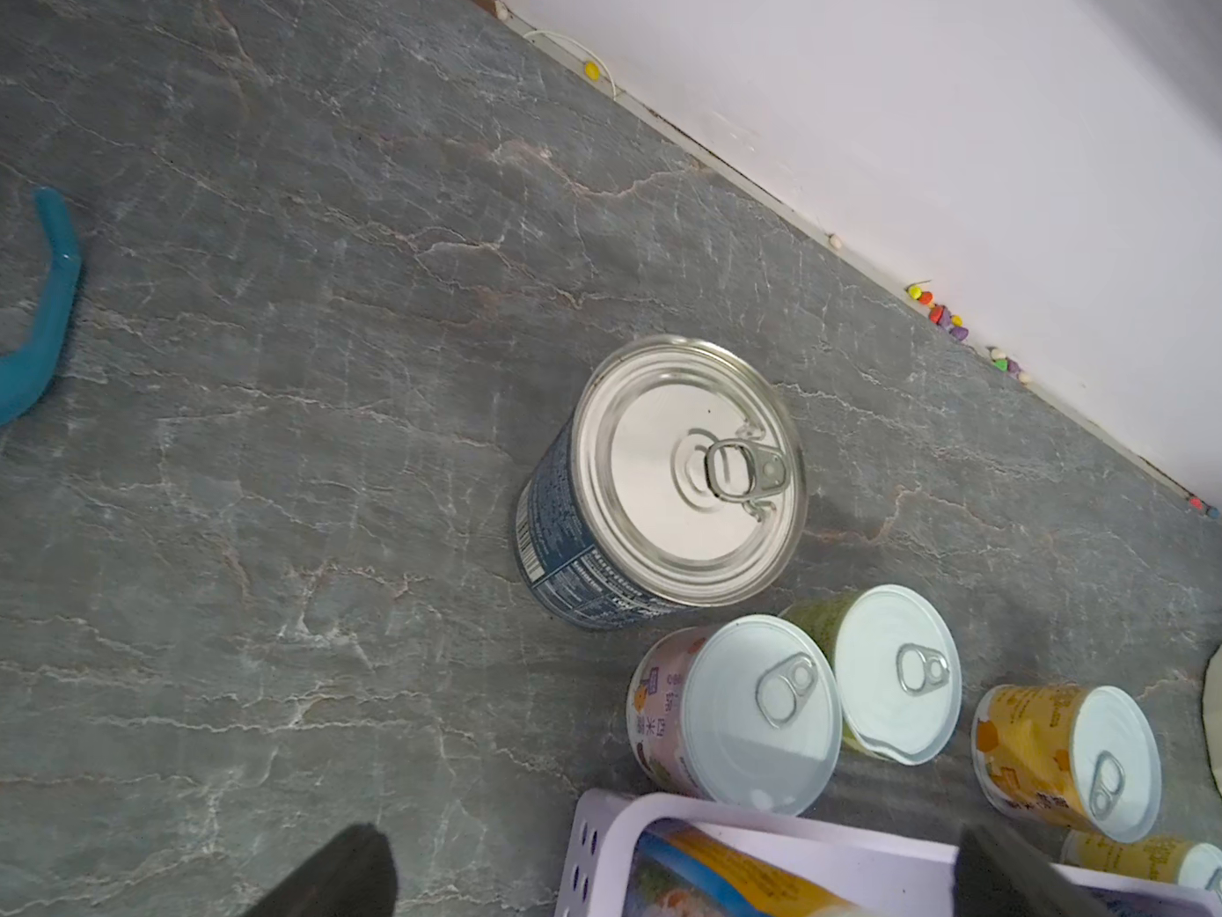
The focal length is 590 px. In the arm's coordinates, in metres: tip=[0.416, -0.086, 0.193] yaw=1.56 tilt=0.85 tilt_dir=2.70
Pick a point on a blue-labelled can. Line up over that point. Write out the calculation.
Blue-labelled can: pixel (662, 473)
Going straight down, the gripper lands at: (483, 761)
Offset right in the image ≈ 0.031 m
Offset up in the image ≈ 0.087 m
Image right, in the arm's axes = (cos(yaw), sin(yaw)) = (cos(1.56), sin(1.56)) = (0.011, 1.000)
Image up, in the arm's axes = (-sin(yaw), cos(yaw)) = (-1.000, 0.011)
Move = offset right × image right + offset up × image up = 0.031 × (0.011, 1.000) + 0.087 × (-1.000, 0.011) = (-0.087, 0.032) m
Goal = tip + move = (0.416, -0.086) + (-0.087, 0.032) = (0.329, -0.054) m
Distance to move = √((-0.087)² + 0.032²) = 0.093 m
Lined up already (within 0.02 m)? 0.093 ≥ 0.02, so no
